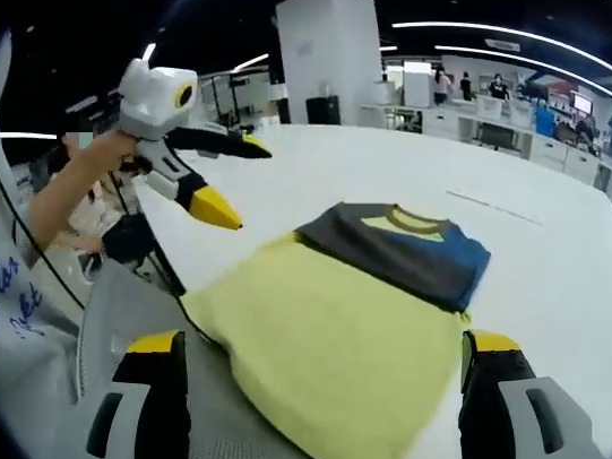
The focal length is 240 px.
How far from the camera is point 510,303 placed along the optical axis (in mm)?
237

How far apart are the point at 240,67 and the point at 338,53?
3.70 metres

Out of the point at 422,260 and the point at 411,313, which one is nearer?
the point at 411,313

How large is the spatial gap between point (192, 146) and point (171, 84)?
91mm

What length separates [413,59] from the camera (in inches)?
184.38

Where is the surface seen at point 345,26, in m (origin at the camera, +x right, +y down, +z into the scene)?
(0.434, -2.546, 2.165)

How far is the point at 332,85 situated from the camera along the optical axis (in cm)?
260.3

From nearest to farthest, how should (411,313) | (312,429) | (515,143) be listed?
1. (312,429)
2. (411,313)
3. (515,143)

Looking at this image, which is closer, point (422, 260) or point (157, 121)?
point (157, 121)

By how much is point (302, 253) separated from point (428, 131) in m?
2.32

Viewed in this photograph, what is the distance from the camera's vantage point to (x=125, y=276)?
25.3cm

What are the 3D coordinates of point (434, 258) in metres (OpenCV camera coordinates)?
(0.203, 0.046, 0.338)

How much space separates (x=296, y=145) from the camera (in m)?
1.07

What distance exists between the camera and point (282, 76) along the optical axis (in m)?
3.03

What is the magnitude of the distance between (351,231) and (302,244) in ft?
0.30

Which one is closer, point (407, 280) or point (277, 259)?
point (407, 280)

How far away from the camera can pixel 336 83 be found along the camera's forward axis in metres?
2.56

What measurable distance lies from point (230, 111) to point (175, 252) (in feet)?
19.18

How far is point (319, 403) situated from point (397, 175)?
606 millimetres

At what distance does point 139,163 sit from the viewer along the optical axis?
0.18 metres

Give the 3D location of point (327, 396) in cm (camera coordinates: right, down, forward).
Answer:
(1.9, 17.3, 20.4)

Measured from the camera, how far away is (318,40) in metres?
2.35

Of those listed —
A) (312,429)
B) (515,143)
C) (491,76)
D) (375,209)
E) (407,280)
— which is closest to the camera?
(312,429)
